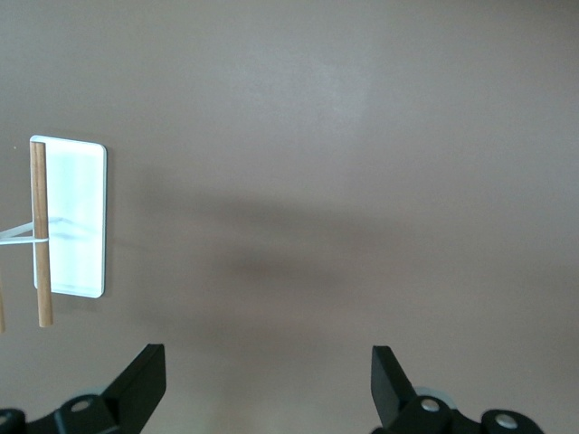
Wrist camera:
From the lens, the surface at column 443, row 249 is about 52.3 cm away.
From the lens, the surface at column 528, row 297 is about 53.8 cm away.
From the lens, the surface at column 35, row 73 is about 48.1 cm away.
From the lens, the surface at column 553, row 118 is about 47.7 cm away.
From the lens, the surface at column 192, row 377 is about 58.5 cm away.
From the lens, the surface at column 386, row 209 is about 51.2 cm away.
